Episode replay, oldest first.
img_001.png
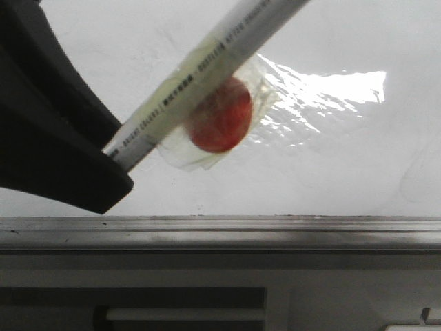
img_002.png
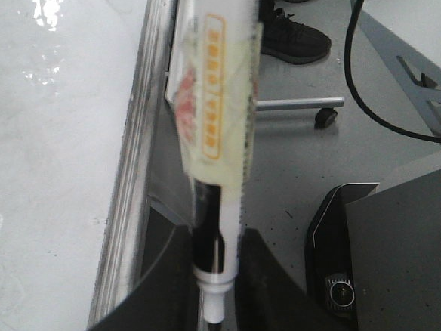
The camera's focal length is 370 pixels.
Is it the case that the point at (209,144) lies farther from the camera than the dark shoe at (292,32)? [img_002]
No

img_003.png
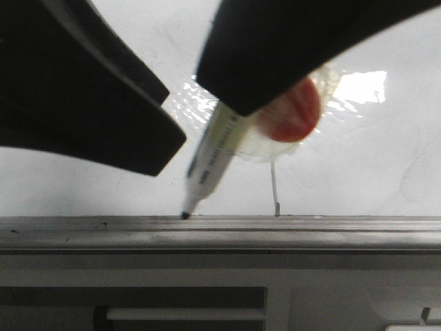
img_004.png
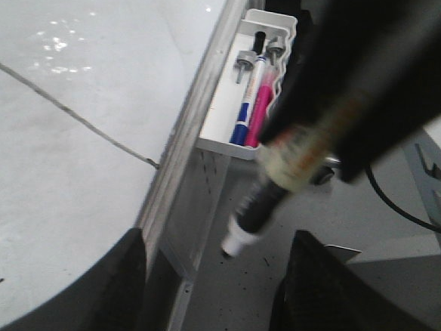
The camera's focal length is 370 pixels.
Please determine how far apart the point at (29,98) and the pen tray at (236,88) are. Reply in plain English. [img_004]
Approximately 29.4 centimeters.

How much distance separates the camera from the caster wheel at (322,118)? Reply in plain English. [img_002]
Close to 110.4 centimeters.

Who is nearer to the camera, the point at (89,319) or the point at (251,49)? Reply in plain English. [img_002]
I'd say the point at (251,49).

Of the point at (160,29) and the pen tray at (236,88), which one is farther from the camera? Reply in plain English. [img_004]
the pen tray at (236,88)

